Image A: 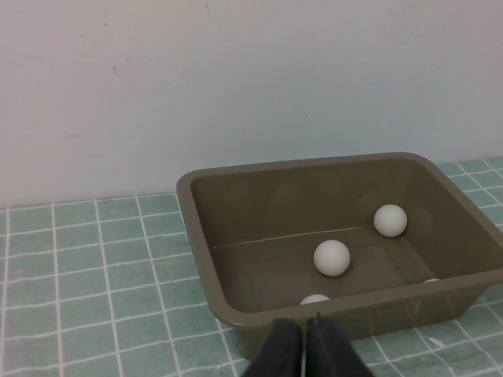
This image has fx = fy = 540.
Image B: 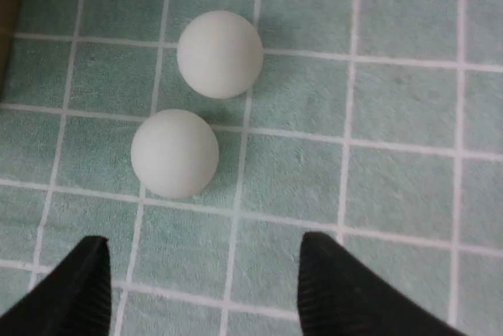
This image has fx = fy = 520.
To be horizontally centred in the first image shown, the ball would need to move left.
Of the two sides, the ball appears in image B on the left.
